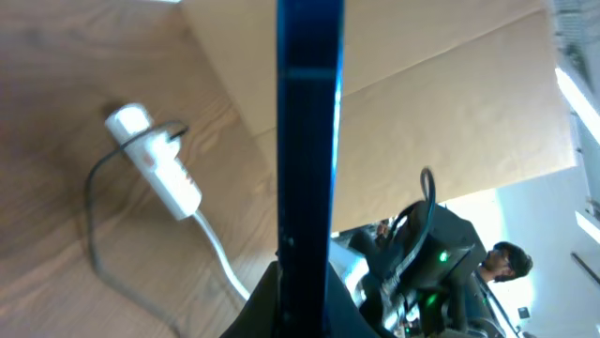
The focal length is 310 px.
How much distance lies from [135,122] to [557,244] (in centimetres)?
450.7

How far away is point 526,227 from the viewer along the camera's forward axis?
3.50m

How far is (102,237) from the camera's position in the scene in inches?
16.08

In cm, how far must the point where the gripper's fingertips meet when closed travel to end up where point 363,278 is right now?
16.1

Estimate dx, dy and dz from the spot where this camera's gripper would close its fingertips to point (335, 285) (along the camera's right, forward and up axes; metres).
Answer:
(0.009, -0.022, 0.006)

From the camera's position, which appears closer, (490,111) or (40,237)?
(40,237)

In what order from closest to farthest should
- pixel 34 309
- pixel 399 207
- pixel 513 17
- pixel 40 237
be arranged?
pixel 34 309, pixel 40 237, pixel 513 17, pixel 399 207

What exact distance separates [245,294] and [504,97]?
751 millimetres

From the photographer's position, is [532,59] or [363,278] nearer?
[363,278]

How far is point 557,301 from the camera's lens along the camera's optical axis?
3.73 meters

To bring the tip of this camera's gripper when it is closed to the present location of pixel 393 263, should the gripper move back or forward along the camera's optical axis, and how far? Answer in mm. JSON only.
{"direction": "forward", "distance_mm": 168}

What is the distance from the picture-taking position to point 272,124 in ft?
2.97

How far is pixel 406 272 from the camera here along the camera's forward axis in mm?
274

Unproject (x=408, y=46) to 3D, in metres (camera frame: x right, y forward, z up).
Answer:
(0.254, 0.727, 0.295)

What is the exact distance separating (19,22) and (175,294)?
0.44 metres

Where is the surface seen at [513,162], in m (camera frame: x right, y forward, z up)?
(0.549, 0.785, 0.017)

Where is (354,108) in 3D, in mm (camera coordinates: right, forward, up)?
(141, 817, 164)

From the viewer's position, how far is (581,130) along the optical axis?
2.89m

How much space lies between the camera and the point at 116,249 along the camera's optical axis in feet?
1.38

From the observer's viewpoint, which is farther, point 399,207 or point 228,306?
point 399,207

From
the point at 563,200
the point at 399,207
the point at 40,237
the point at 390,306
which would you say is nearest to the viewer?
the point at 390,306

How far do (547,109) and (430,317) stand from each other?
689mm

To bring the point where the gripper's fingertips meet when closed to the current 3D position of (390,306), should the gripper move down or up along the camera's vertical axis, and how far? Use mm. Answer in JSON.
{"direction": "down", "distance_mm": 84}

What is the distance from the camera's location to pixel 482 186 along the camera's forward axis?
827mm

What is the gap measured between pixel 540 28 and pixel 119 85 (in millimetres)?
860

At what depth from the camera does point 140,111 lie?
20.08 inches

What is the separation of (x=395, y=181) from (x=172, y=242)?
61.6 centimetres
